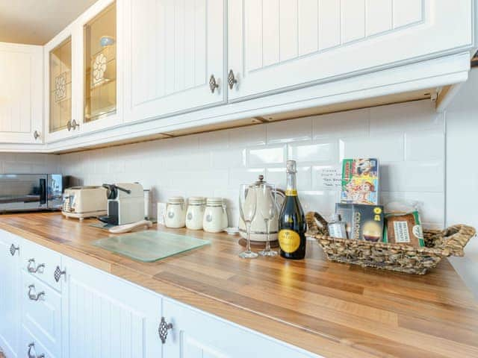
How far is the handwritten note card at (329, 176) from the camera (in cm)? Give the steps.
Endpoints: (330, 165), (330, 189)
True size ≈ 9.2 cm
Size in pixels = 189 - 165 = 24 px
Focal length ≈ 260 px
Distance from the camera = focal length × true size / size in pixels = 260 × 9.2 / 24 = 99.7 cm
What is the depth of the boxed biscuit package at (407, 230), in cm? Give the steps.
Endpoints: (384, 228), (422, 228)
True size ≈ 10.9 cm
Size in pixels = 422 - 384 = 38 px
Distance from the camera = focal length × true size / size in pixels = 260 × 10.9 / 38 = 74.6 cm
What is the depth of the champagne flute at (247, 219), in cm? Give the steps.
Endpoints: (249, 185), (248, 258)
True size ≈ 25.9 cm
Size in pixels = √((249 - 248)² + (258 - 185)²) = 73 px
Distance from the camera = focal length × true size / size in pixels = 260 × 25.9 / 73 = 92.2 cm
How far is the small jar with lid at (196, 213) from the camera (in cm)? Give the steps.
Endpoints: (196, 196), (193, 230)
True size ≈ 16.7 cm
Size in pixels = √((196 - 193)² + (230 - 196)²) = 34 px
Distance from the camera = focal length × true size / size in pixels = 260 × 16.7 / 34 = 127.7 cm
